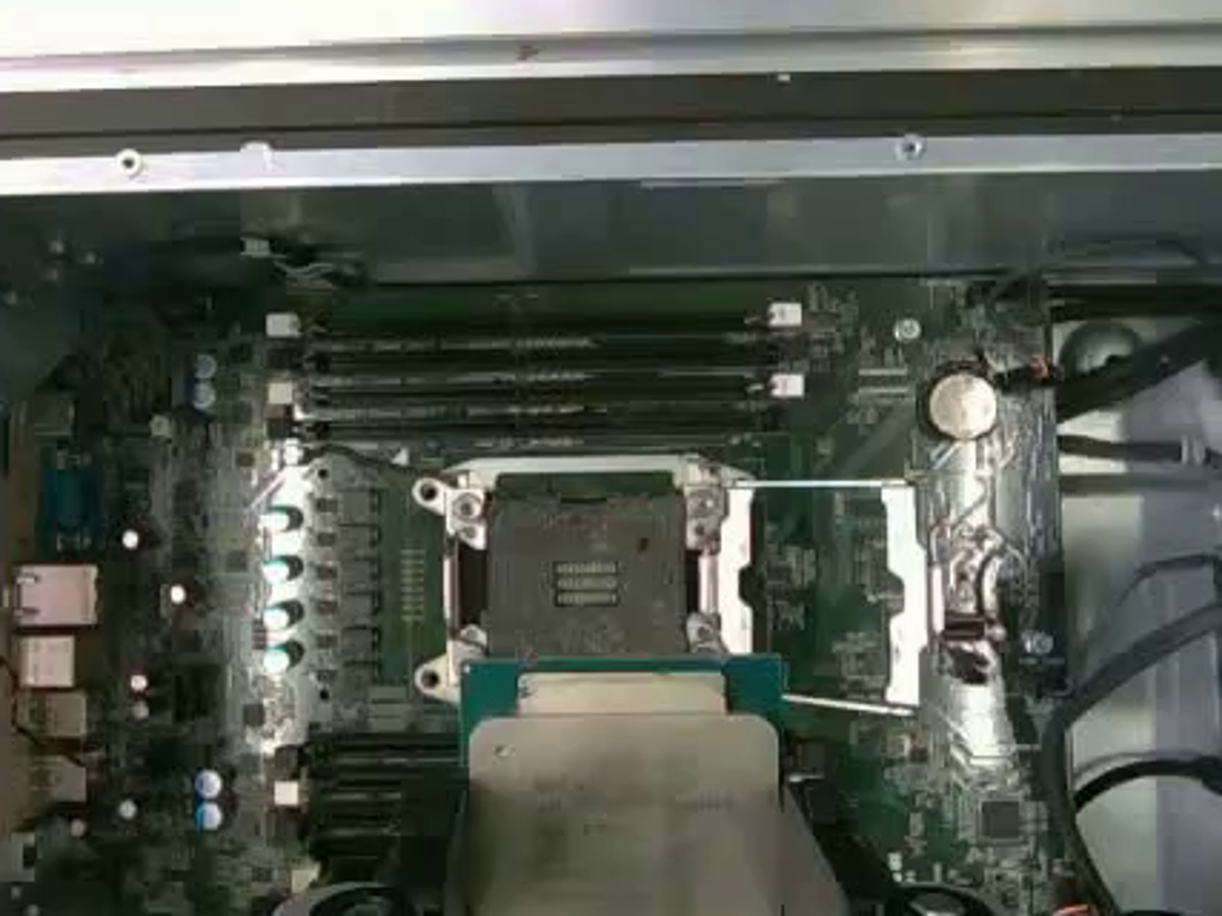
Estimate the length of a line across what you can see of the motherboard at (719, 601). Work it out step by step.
Physical span ~ 28.3 cm
Edges: (97, 610), (1059, 597)
Span in pixels = sqrt((1059 - 97)**2 + (610 - 597)**2) = 962 px
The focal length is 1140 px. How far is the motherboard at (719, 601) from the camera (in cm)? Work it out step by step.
Depth = focal length * physical span / span in pixels = 1140 * 28.3 / 962 = 33.5 cm
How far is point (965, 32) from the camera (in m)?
0.372
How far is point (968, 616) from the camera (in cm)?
33.3
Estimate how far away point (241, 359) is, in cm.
34.8
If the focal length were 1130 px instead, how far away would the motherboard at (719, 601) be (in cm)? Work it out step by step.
Depth = focal length * physical span / span in pixels = 1130 * 28.3 / 962 = 33.2 cm
